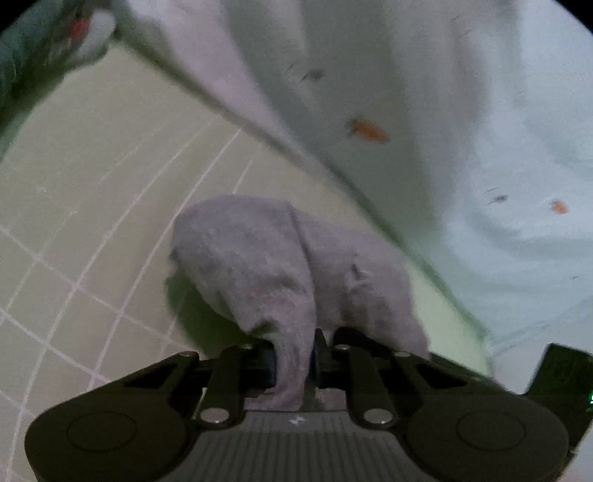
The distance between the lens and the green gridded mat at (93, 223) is 0.166 m.
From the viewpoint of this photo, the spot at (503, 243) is 0.499 m away.
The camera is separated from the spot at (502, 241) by 0.494 m.
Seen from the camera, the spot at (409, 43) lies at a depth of 0.260 m.
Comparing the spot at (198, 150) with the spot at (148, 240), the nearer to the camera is the spot at (148, 240).
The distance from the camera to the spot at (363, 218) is 0.493 m.
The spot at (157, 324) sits 0.173 m from the camera.
